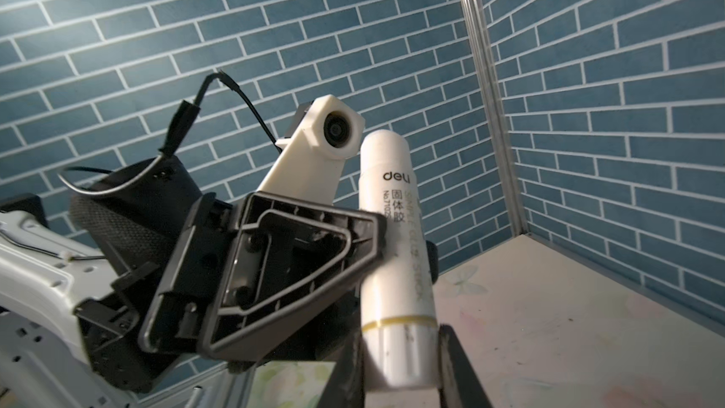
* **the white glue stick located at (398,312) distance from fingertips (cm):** 1.4
